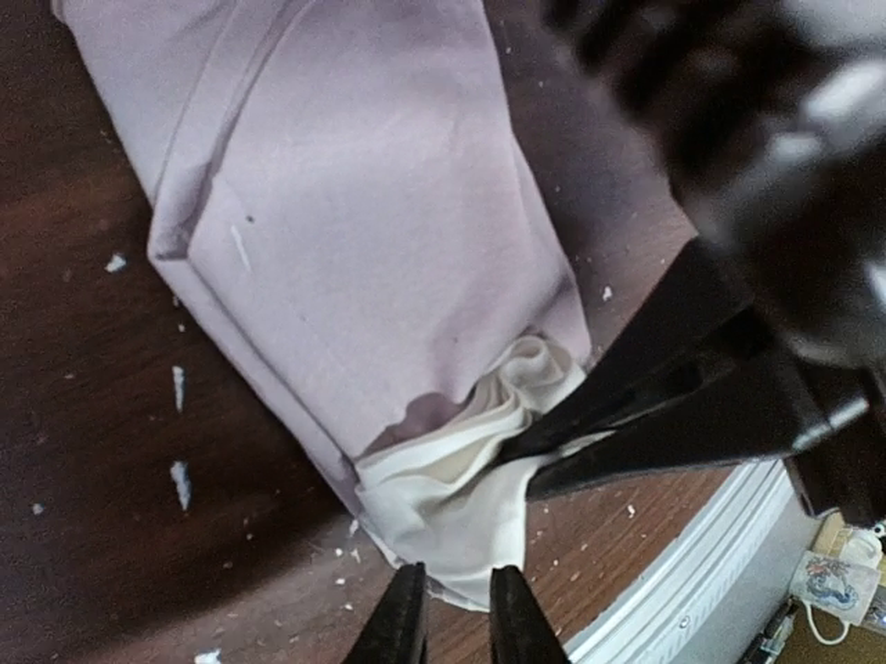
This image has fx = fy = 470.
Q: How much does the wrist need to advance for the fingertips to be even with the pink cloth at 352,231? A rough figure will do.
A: About 4 centimeters.
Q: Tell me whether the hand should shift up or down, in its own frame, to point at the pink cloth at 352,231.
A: Up.
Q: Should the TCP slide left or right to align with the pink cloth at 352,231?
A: Left.
